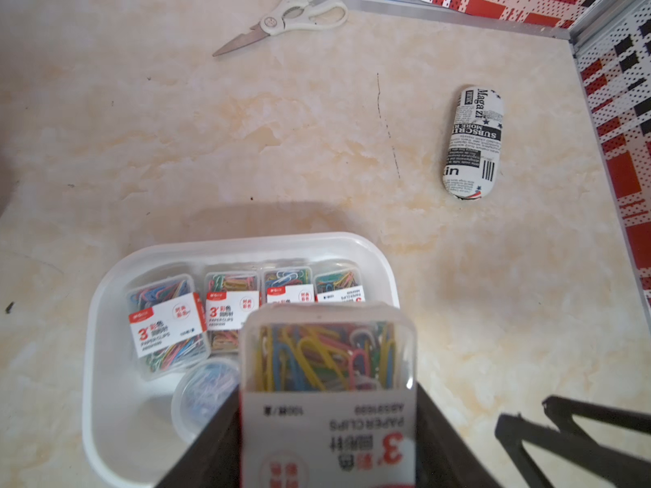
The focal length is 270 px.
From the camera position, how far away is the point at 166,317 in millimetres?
223

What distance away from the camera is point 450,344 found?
0.319 meters

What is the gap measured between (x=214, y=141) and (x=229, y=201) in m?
0.070

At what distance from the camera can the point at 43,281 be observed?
25.8 cm

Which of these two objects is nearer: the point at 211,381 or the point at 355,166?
the point at 211,381

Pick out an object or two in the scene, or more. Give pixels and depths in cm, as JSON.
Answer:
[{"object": "box", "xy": [95, 330], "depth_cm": 20.3}, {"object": "round tub", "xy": [206, 393], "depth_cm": 21.8}]

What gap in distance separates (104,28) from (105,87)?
74mm

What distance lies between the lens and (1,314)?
0.247m

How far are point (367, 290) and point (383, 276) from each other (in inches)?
1.43

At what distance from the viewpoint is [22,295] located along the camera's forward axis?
0.830 ft

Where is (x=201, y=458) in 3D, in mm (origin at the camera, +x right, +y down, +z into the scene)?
(-29, 46, 64)

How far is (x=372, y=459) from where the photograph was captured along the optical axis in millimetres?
75

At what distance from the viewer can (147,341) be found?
21.7 centimetres

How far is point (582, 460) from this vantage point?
0.139m

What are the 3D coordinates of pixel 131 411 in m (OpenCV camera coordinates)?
(-0.157, 0.127, 0.224)

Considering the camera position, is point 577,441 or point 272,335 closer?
point 272,335

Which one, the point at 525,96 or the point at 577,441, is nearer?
the point at 577,441

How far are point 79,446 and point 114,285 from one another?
0.472ft
